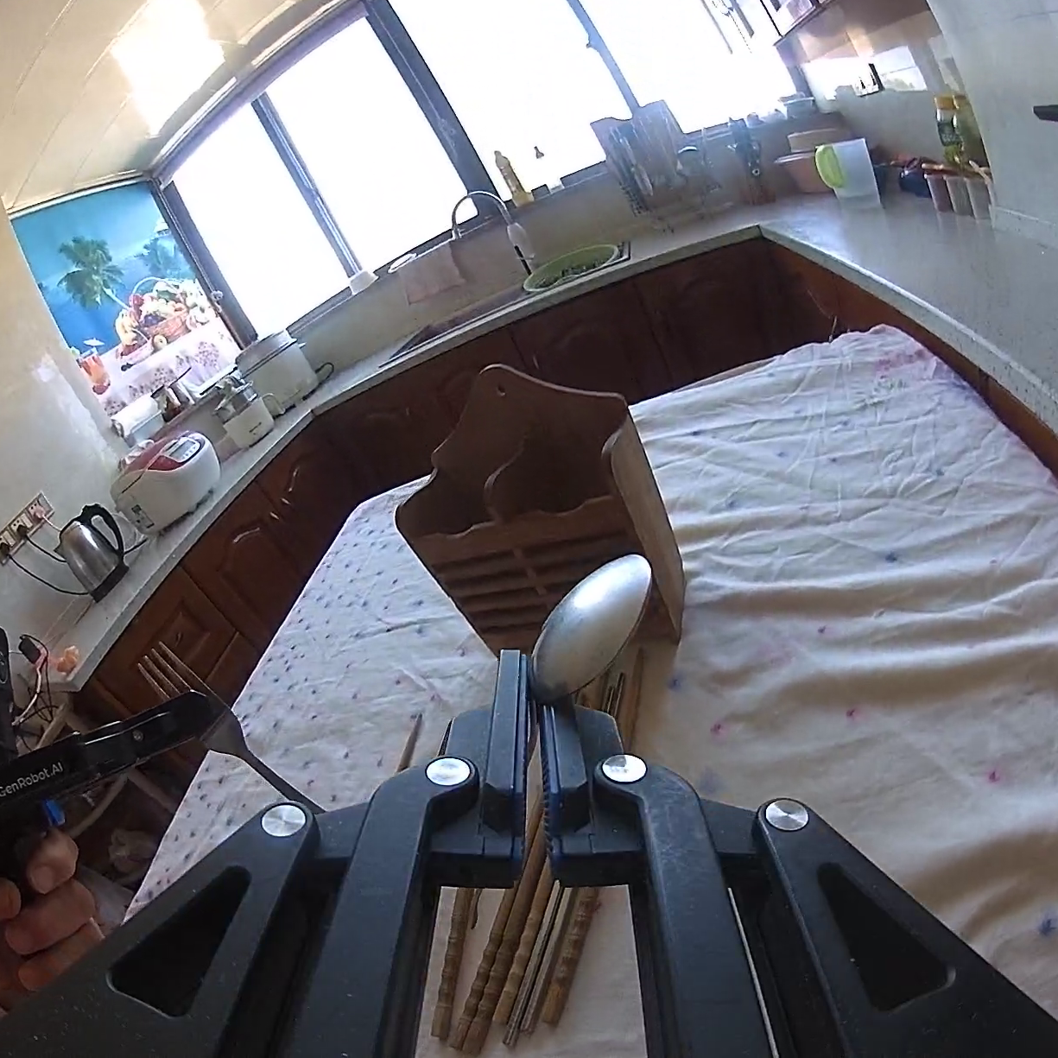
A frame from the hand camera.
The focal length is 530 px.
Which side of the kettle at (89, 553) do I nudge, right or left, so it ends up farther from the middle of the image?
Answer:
right
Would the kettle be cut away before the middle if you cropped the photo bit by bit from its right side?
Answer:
no
